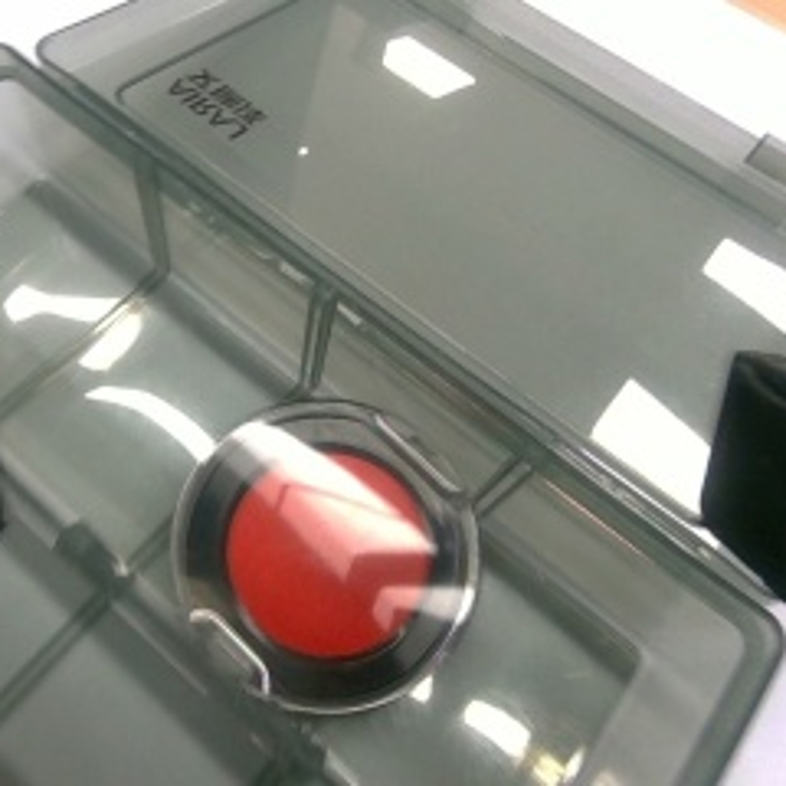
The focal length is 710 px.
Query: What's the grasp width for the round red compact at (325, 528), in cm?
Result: 6.5cm
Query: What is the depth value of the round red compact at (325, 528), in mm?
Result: 152mm
